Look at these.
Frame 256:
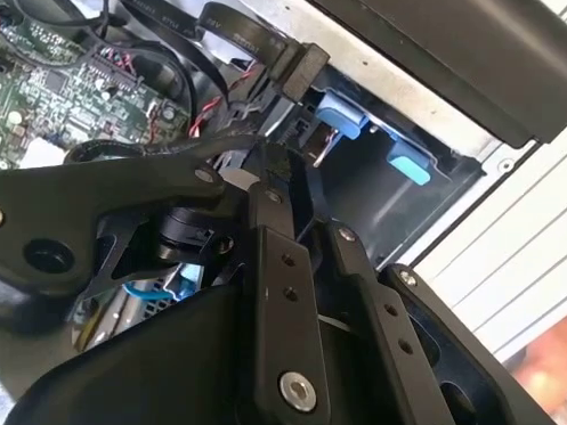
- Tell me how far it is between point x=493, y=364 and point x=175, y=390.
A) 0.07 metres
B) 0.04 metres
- A
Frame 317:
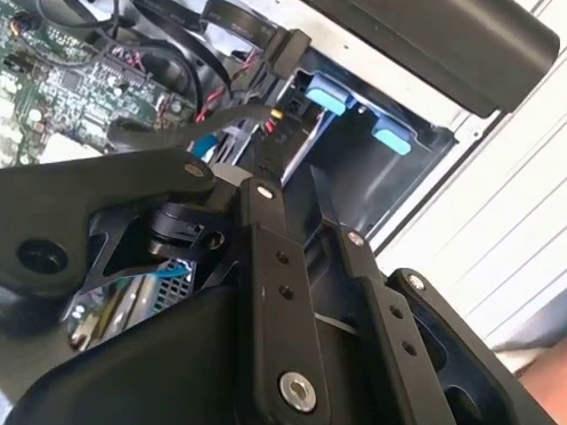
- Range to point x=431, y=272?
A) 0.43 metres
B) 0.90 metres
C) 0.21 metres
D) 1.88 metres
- A
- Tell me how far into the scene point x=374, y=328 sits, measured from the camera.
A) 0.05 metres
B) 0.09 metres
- B
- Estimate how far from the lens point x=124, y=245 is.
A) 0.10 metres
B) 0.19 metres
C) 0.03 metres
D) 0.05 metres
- A
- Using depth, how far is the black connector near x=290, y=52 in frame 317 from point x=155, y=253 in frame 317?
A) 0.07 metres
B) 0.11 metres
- A
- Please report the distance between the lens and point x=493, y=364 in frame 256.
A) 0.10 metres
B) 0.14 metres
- A
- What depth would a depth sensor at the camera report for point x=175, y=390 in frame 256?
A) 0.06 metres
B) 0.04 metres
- A
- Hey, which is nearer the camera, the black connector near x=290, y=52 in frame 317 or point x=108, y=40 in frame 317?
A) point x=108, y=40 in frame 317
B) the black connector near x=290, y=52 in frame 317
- B
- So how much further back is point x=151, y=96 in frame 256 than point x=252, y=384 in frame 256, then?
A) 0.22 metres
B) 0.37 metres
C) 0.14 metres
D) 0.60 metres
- A
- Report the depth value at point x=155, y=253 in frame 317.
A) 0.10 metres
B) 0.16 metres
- A
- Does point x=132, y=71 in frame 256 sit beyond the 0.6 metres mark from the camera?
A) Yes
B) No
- B
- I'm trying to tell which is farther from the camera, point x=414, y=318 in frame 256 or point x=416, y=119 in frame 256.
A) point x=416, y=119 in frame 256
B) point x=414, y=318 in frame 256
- A
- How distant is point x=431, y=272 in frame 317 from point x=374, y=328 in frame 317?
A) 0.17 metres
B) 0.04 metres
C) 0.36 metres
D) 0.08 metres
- C
